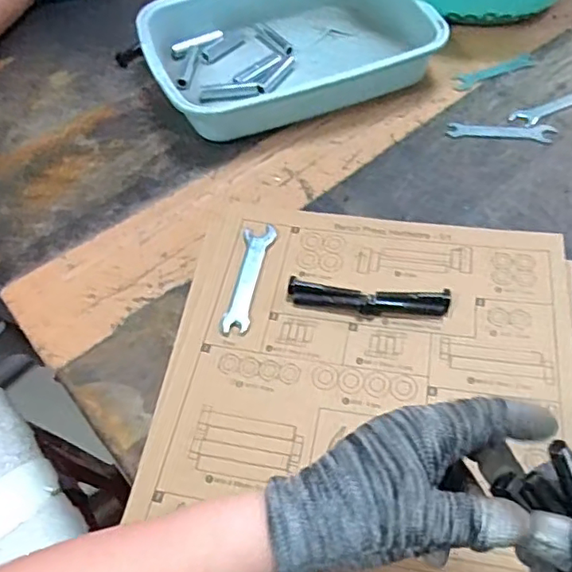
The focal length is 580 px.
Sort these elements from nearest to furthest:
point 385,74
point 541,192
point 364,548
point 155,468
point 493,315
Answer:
point 364,548
point 155,468
point 493,315
point 541,192
point 385,74

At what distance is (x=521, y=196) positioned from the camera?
1.854 feet

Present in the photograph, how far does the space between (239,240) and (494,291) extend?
0.226 m

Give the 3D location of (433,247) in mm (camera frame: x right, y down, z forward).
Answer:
(131, -35, 511)

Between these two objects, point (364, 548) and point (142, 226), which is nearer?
point (364, 548)

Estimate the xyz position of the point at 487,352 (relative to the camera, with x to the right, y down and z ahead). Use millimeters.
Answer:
(156, 52, 446)

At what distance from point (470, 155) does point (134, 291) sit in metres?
0.366

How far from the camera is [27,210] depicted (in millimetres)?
595

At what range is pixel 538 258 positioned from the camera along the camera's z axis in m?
0.489

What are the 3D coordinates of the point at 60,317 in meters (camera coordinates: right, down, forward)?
(-0.194, 0.027, 0.510)

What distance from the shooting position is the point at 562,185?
0.575 metres

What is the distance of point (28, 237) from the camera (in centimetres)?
57.3

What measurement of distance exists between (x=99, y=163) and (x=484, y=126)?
42.0 centimetres

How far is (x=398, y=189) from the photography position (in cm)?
57.8

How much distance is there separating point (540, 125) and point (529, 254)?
0.667 feet

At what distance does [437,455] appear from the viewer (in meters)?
0.265

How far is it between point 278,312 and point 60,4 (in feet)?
2.091

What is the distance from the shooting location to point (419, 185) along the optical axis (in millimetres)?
579

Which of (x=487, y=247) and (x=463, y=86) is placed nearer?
(x=487, y=247)

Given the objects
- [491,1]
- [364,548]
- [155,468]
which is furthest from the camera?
[491,1]

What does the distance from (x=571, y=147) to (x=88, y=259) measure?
50.5cm

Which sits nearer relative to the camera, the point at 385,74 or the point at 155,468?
the point at 155,468

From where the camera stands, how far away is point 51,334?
501 mm
